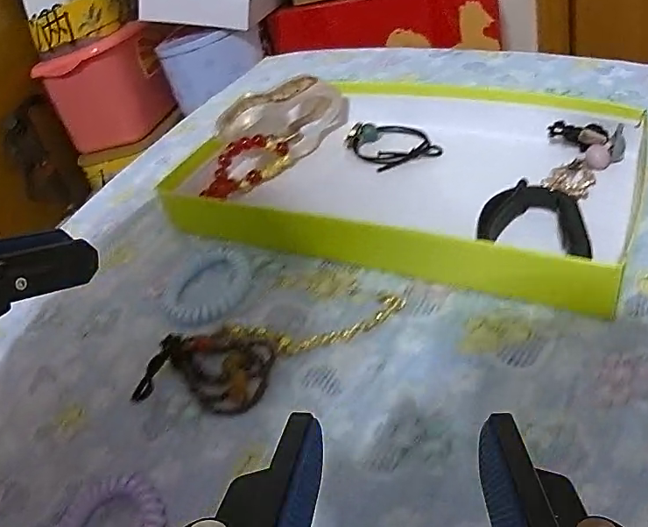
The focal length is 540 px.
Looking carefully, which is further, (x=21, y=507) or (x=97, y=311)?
(x=97, y=311)

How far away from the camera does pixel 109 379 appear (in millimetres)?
266

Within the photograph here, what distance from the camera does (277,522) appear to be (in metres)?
0.081

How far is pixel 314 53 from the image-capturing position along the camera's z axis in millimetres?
567

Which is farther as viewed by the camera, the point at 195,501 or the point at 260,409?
the point at 260,409

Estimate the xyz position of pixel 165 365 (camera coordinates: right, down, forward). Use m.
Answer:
(-0.081, 0.050, 0.262)

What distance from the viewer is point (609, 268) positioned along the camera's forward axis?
0.643ft

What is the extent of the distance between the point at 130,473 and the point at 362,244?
0.156 meters

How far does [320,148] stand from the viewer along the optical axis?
0.388 m

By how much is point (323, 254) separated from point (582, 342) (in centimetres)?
14.1

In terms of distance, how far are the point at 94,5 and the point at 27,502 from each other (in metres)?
0.881

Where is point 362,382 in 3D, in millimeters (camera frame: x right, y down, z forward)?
(16, 51, 226)

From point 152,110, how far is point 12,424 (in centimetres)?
82.2

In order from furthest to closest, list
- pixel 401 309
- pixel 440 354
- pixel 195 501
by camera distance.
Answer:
pixel 401 309
pixel 440 354
pixel 195 501

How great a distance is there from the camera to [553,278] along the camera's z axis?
215 mm

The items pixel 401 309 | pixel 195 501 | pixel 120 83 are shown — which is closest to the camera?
pixel 195 501

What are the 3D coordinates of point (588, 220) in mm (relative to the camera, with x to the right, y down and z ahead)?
(140, -25, 264)

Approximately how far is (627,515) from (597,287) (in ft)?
0.316

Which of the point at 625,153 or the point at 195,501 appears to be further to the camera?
the point at 625,153

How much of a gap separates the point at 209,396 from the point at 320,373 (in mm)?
52

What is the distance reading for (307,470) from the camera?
10.2 centimetres

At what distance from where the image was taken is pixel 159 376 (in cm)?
25.8

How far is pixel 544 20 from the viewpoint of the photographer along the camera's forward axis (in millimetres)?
929
